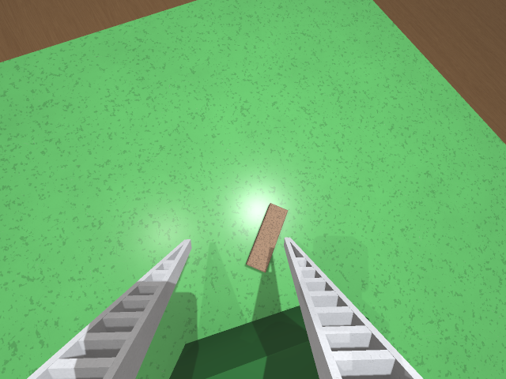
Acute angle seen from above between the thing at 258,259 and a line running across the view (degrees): 68°
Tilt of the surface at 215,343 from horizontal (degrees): 90°
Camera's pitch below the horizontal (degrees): 74°
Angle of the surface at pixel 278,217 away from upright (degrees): 90°
